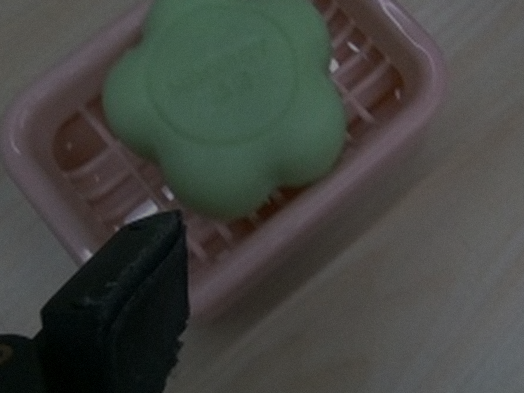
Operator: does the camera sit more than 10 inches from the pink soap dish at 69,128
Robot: nope
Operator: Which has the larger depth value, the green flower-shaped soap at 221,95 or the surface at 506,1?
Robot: the surface at 506,1
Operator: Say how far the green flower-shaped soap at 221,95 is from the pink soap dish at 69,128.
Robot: ~2.5 inches
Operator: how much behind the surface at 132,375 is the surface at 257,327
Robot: ~3.8 inches
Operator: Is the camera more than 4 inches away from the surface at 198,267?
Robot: yep
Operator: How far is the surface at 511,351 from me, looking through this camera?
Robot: ~6.3 inches
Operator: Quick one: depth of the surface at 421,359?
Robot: ~6.4 inches
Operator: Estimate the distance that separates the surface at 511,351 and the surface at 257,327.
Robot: ~3.4 inches
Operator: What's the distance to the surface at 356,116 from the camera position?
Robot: ~6.5 inches
